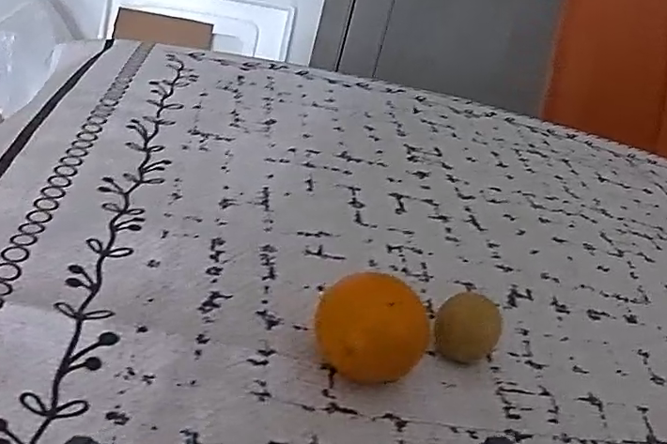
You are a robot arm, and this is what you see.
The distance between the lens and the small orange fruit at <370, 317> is twenty-two centimetres.
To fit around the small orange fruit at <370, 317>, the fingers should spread four centimetres.
